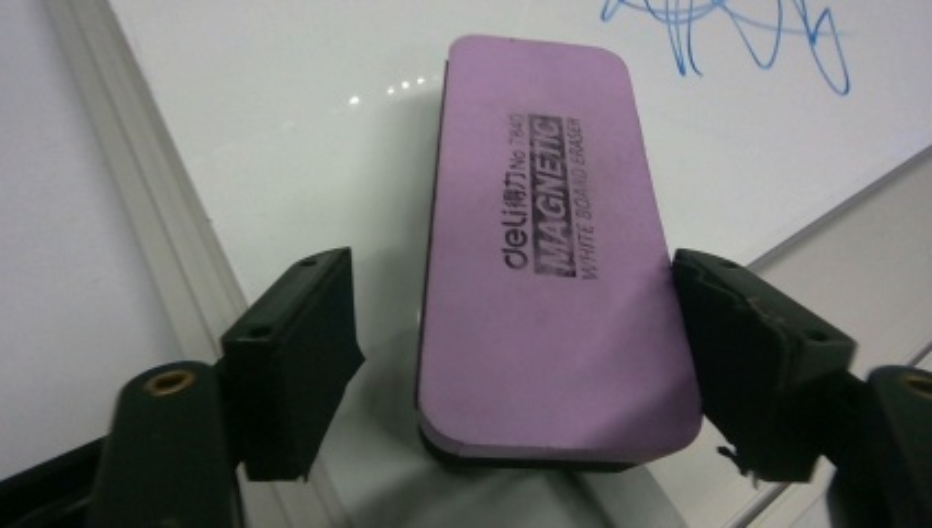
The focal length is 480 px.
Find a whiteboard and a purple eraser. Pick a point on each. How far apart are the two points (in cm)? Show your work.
Whiteboard: pixel (295, 84), depth ≈ 15.6 cm
Purple eraser: pixel (557, 379), depth ≈ 8.3 cm
Difference in the image plane ≈ 10.7 cm
Depth difference = 15.6 − 8.3 = 7.3 cm
Straight-line distance = √(difference in the image plane² + depth difference²) = √(10.7² + 7.3²) = 13.0 cm
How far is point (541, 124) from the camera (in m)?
0.116
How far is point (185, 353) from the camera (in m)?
0.111
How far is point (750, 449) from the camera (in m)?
0.074
